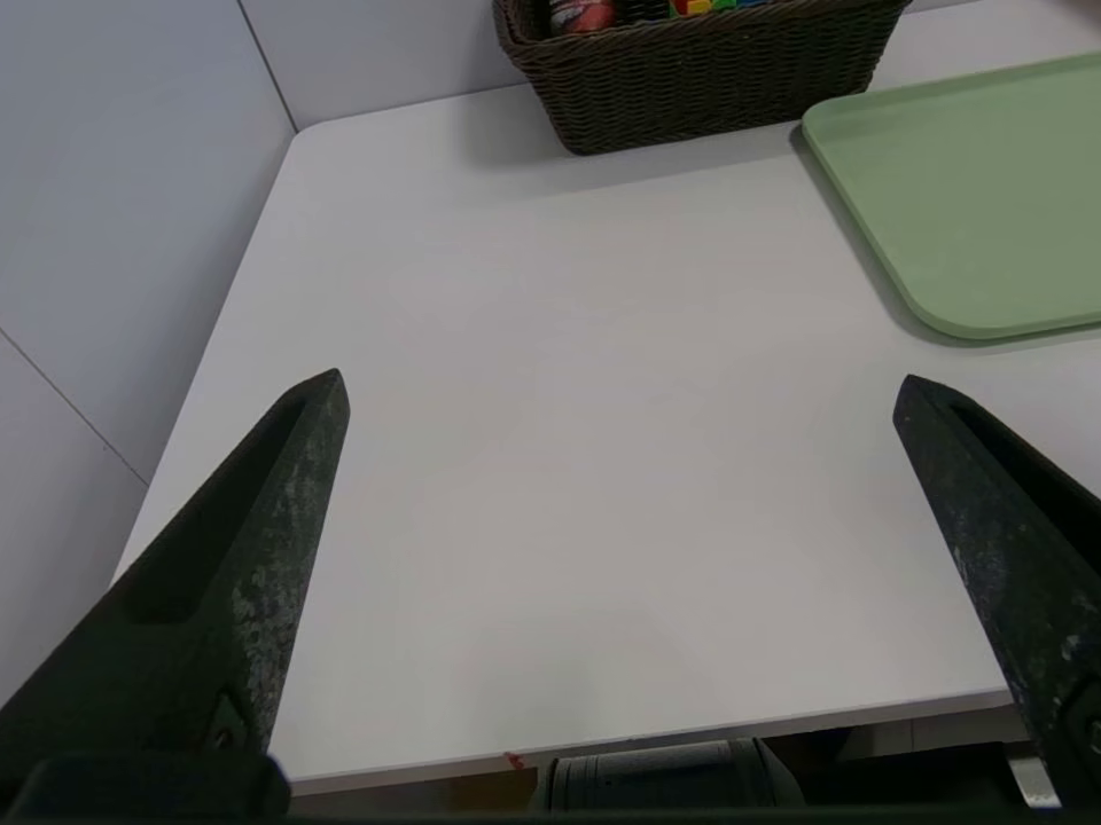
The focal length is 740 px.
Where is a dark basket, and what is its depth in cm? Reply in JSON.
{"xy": [640, 84], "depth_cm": 51.6}
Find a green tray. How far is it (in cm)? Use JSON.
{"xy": [1072, 190], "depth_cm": 44.7}
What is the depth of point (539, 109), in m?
0.64
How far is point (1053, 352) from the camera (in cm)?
36.5
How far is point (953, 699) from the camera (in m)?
0.27
